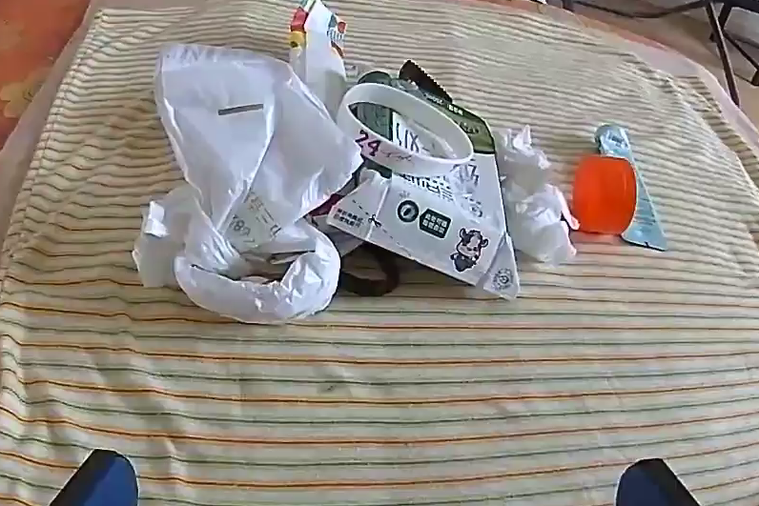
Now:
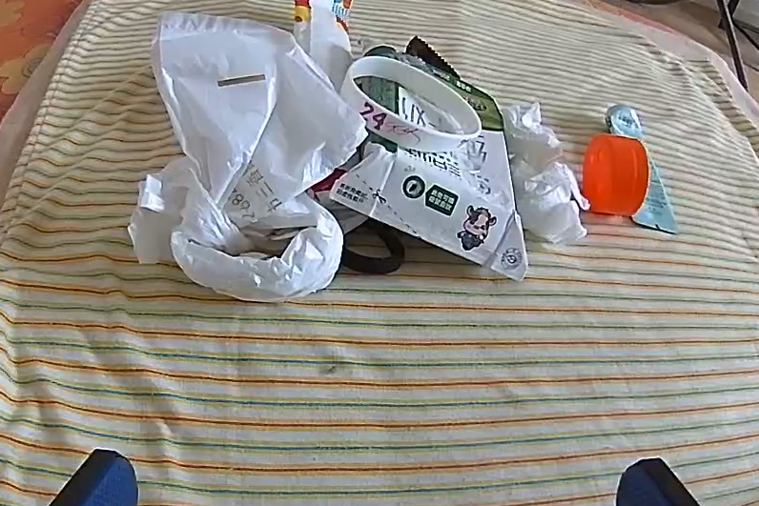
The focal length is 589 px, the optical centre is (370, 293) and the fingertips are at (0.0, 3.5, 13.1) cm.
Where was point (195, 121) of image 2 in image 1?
[197, 149]
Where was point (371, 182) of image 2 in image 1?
[367, 207]
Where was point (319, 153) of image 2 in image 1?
[317, 180]
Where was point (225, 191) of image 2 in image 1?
[226, 217]
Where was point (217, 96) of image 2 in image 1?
[218, 125]
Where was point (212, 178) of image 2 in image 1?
[214, 205]
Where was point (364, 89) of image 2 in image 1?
[359, 115]
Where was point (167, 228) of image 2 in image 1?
[170, 253]
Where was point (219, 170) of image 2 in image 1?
[221, 197]
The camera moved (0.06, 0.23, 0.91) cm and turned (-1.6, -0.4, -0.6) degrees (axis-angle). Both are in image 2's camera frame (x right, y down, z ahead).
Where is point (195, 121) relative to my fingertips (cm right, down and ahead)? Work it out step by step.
In image 1: (197, 149)
Lens distortion: too large to triangulate
Depth ≈ 22.1 cm
Right of the camera ≈ -7.0 cm
Down from the camera ≈ -6.9 cm
From the fingertips = (right, down, depth) - fingertips = (-7.0, -6.9, 22.1) - (0.0, 3.5, 13.1) = (-7.0, -10.4, 9.0) cm
If I closed now, would that point be between the fingertips? no
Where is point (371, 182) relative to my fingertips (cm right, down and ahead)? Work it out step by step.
In image 1: (367, 207)
Lens distortion: small
Without the rotation = (367, 207) rotated by (1.6, 0.4, 0.6) degrees = (372, 190)
Parallax in y = 190 - 182 = 8 px, too small to triangulate
Depth ≈ 24.2 cm
Right of the camera = (x - centre x) × depth / focal length = (371 - 370) × 24.2 / 589 = 0.0 cm
Down from the camera = (y - centre y) × depth / focal length = (182 - 293) × 24.2 / 589 = -4.6 cm
From the fingertips = (right, down, depth) - fingertips = (0.0, -4.6, 24.2) - (0.0, 3.5, 13.1) = (0.0, -8.1, 11.1) cm
If I closed now, would that point be between the fingertips? no
